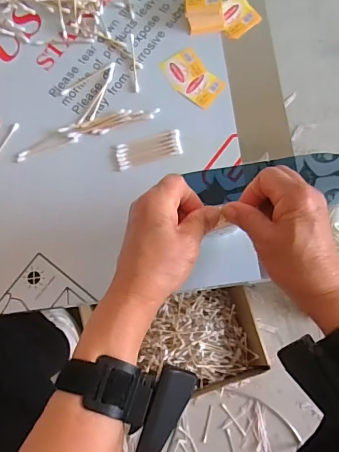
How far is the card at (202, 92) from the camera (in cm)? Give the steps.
Edges: (214, 75), (192, 102)
Real size ≈ 4.0 cm
Apparent size = √((214 − 192)² + (102 − 75)²) = 35 px
Focal length ≈ 410 px
Distance = focal length × real size / apparent size = 410 × 4.0 / 35 = 46.9 cm
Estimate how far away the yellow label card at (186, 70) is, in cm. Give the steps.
Edges: (168, 78), (199, 58)
Real size ≈ 4.2 cm
Apparent size = √((199 − 168)² + (78 − 58)²) = 37 px
Distance = focal length × real size / apparent size = 410 × 4.2 / 37 = 46.5 cm
